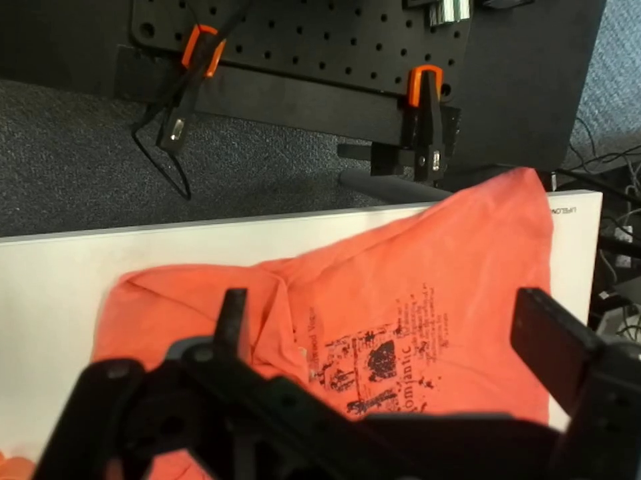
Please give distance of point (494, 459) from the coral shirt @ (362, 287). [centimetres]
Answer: around 49.5 cm
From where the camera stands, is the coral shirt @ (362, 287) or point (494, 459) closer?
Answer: point (494, 459)
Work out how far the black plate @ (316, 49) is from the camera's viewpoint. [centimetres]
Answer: around 44.9 cm
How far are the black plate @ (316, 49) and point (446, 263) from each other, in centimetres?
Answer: around 30.6 cm
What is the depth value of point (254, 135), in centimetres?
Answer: around 131.2 cm
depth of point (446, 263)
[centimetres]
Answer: around 61.4 cm
